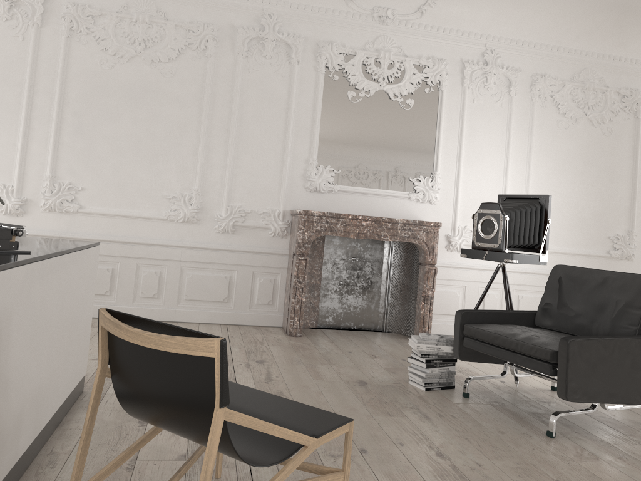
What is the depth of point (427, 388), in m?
4.053
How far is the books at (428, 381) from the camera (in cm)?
407.4
